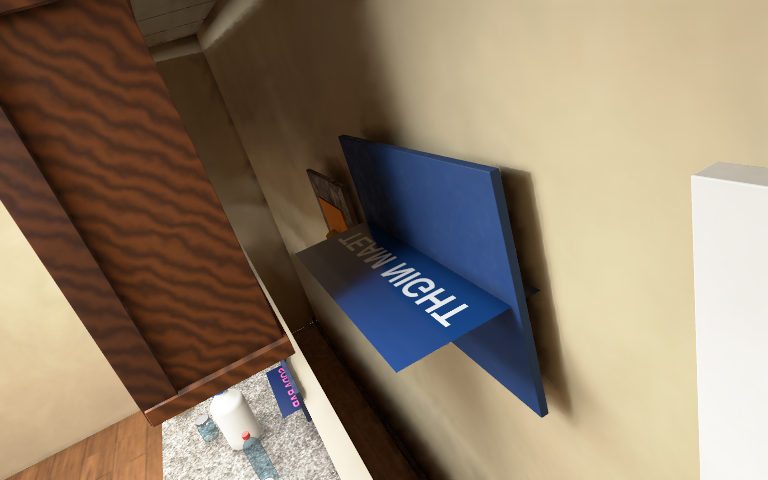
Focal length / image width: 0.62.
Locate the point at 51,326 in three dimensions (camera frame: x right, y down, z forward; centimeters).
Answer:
(-289.0, 75.2, 416.8)

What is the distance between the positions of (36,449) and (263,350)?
4.732 meters

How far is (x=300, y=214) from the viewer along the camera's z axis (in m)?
3.163

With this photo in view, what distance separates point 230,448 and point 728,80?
2620 millimetres

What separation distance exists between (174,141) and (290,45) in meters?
1.002

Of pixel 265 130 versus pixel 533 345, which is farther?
pixel 265 130

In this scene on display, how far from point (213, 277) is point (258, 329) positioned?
0.157 meters

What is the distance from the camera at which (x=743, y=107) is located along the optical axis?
0.468 m

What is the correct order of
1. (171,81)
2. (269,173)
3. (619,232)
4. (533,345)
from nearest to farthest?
1. (619,232)
2. (533,345)
3. (269,173)
4. (171,81)

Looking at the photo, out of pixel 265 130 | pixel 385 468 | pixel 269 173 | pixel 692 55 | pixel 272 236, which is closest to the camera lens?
pixel 692 55

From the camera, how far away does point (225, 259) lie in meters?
0.977

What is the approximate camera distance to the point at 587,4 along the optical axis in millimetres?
573

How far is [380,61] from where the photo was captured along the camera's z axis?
3.727ft

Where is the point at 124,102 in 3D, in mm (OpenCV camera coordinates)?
(-450, -239, 832)

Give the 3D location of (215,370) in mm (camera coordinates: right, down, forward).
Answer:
(-363, 281, 1032)

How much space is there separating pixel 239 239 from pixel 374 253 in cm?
360.7

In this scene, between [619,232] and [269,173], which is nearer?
[619,232]

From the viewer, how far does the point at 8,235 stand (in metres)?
3.864

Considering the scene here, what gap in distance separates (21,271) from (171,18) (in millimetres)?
2650

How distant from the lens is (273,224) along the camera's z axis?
4.742 m

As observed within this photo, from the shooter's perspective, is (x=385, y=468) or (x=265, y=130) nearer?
(x=265, y=130)

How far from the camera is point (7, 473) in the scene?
14.233ft

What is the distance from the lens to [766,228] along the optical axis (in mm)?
386
